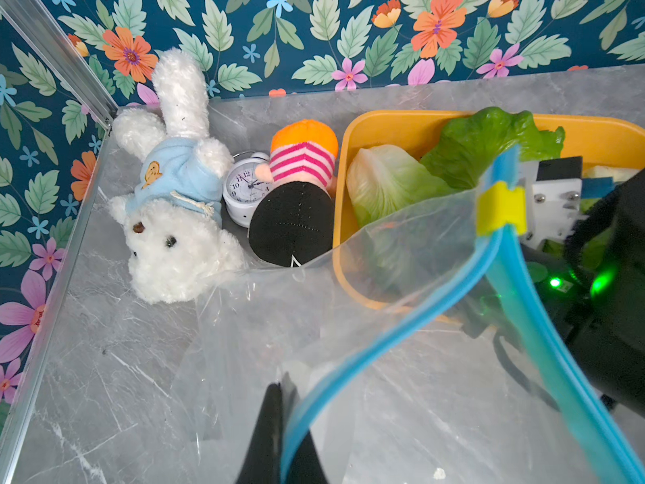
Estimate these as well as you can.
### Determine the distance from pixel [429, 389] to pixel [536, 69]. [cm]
about 52.5cm

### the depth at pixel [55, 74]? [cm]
about 39.3cm

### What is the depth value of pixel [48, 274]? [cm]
about 38.3cm

